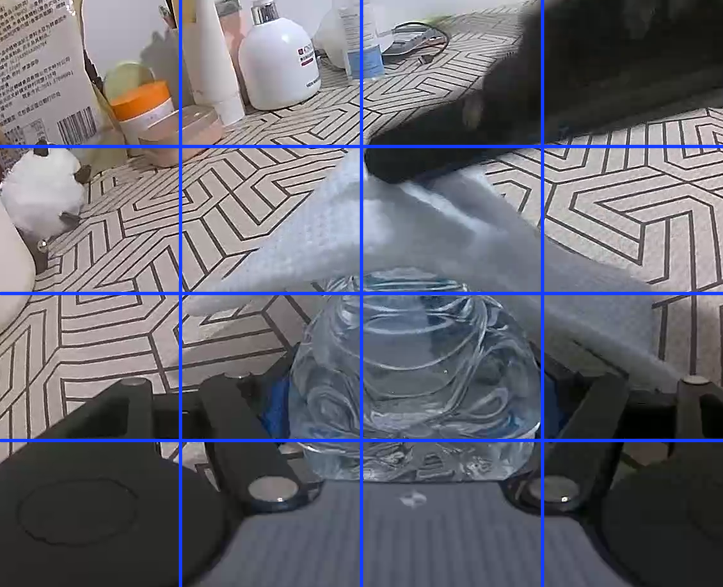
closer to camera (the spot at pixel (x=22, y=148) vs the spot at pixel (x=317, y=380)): The spot at pixel (x=317, y=380).
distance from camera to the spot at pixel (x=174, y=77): 49 cm.
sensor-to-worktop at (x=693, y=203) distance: 21 cm.
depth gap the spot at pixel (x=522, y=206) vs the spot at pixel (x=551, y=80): 18 cm.
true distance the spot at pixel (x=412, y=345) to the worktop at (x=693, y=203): 19 cm.
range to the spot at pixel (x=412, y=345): 12 cm.
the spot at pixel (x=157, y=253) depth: 28 cm.
